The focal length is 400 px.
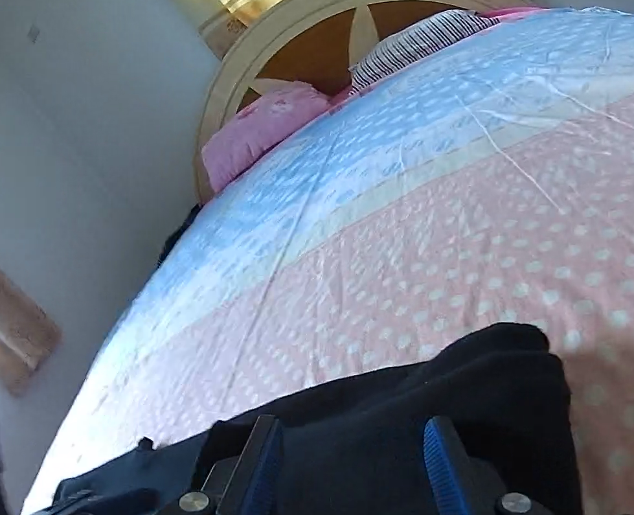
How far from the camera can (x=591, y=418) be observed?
0.385ft

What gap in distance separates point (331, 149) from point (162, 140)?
155.3 cm

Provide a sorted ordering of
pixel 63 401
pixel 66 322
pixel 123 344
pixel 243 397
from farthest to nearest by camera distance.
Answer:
pixel 66 322 > pixel 63 401 > pixel 123 344 > pixel 243 397

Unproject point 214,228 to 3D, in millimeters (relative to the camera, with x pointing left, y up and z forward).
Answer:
(283, 83, 1076)

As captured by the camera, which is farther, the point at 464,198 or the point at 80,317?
the point at 80,317

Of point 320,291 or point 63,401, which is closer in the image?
point 320,291

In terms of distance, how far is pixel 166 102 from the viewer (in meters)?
1.946

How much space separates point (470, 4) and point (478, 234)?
1710 mm

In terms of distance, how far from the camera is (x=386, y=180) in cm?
49.3

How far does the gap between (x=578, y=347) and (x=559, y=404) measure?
4.3cm

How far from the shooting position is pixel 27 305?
1.455 m

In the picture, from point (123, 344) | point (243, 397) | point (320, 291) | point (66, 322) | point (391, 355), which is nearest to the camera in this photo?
point (391, 355)

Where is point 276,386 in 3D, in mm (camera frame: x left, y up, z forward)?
(31, -96, 289)

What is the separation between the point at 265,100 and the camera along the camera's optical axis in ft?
5.121

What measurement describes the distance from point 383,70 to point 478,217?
51.28 inches

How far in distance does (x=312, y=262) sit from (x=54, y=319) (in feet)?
5.626

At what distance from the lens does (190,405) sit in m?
0.383

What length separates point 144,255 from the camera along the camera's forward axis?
2303 mm

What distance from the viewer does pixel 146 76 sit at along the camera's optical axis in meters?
1.874

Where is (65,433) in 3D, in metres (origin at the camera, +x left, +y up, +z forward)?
(0.551, -0.346, 0.668)

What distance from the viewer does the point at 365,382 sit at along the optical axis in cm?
20.8

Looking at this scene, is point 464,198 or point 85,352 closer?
point 464,198

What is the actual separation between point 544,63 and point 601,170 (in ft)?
1.349
